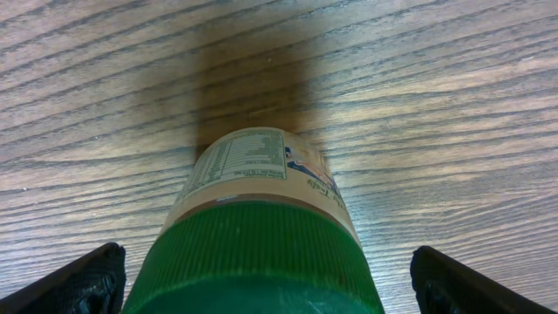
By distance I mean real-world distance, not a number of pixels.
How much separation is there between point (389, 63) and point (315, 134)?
43 mm

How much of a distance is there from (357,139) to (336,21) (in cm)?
5.2

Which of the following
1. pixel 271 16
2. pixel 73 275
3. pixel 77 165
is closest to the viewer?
pixel 73 275

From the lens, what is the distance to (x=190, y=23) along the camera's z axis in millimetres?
110

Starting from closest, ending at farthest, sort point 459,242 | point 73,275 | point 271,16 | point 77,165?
point 73,275
point 271,16
point 77,165
point 459,242

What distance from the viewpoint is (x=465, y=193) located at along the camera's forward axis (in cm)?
14.6

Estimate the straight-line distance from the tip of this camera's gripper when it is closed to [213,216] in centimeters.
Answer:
3.4

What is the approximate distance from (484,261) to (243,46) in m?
0.181

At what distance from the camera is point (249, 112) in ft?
0.410

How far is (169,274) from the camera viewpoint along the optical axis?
60 millimetres

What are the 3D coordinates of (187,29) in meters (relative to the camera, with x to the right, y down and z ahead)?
(-0.035, -0.050, 0.111)

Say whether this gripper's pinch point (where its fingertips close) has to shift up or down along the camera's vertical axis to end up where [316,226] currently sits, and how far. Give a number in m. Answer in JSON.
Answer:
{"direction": "up", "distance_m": 0.017}

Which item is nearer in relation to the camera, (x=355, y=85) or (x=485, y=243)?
(x=355, y=85)

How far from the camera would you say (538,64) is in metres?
0.120

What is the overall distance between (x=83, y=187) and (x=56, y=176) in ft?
0.042

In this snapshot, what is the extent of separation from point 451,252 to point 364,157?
0.085 meters

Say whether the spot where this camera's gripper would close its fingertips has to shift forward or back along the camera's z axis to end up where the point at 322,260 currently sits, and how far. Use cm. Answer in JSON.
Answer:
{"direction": "back", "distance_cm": 3.1}

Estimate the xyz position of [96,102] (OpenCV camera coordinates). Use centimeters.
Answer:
(-7.8, -2.3, 12.1)

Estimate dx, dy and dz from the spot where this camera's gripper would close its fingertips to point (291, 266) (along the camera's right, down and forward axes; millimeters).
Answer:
(3, -12, -35)

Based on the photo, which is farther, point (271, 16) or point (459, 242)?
point (459, 242)

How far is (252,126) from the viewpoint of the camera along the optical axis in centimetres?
12.8

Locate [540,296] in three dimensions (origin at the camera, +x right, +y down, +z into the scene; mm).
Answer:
(168, 90, 180)

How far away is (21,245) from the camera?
0.152m

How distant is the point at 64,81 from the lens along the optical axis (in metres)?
0.117

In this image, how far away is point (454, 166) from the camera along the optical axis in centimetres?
13.9

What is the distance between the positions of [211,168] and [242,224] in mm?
33

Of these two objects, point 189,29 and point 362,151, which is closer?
point 189,29
